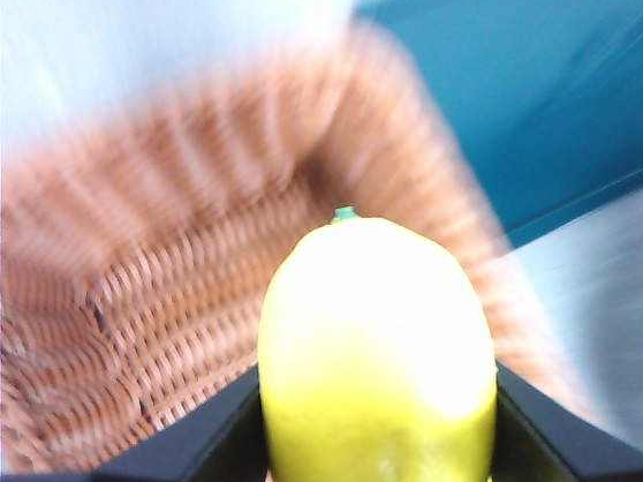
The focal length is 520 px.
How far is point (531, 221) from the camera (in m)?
0.292
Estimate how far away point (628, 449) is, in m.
0.086
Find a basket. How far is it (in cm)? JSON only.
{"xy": [151, 300], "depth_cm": 24.9}
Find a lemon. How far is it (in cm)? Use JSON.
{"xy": [379, 381], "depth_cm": 8.7}
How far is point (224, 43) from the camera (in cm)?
27.9
